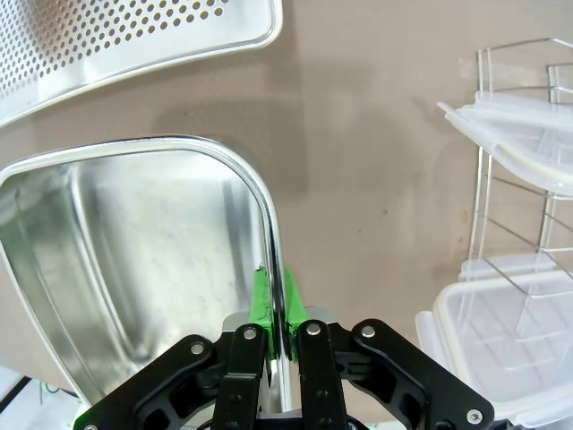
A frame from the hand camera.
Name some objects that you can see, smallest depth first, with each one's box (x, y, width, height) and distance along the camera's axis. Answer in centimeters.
clear plastic lid: [416, 271, 157, 155], 19.9 cm
clear plastic lid: [439, 92, 134, 103], 24.2 cm
perforated metal tray: [0, 0, 282, 126], 24.6 cm
metal wire rack: [459, 39, 114, 349], 27.0 cm

